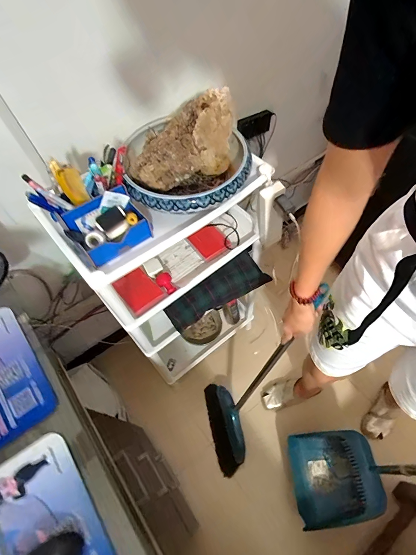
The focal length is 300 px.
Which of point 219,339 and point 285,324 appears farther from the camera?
point 219,339

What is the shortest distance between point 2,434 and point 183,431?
795mm

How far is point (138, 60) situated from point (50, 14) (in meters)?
0.262

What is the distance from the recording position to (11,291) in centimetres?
87.3

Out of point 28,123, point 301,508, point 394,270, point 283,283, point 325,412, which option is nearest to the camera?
point 394,270

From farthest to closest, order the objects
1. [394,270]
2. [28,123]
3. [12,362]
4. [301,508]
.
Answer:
[301,508], [28,123], [12,362], [394,270]

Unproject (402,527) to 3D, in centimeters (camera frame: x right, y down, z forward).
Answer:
(59.3, 76.4, 82.9)

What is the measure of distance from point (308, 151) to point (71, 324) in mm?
1165

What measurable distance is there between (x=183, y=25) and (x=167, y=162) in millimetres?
410

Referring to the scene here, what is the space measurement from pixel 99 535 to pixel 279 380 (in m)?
0.948

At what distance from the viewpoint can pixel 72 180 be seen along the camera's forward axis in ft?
1.707

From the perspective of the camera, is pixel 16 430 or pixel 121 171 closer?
pixel 16 430

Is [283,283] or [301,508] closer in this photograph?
[301,508]

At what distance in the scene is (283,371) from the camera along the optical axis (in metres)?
1.230

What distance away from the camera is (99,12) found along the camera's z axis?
58.9cm

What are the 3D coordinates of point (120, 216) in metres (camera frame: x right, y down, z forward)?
(-0.167, -0.115, 0.613)

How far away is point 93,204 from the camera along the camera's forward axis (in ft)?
1.887

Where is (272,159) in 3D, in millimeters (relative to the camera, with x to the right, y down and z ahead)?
(248, -438, 1155)

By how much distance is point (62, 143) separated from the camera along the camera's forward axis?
0.746 meters

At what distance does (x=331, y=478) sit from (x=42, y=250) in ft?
3.636

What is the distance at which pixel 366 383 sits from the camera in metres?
1.184

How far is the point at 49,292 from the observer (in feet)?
3.105

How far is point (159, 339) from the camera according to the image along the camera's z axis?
36.03 inches
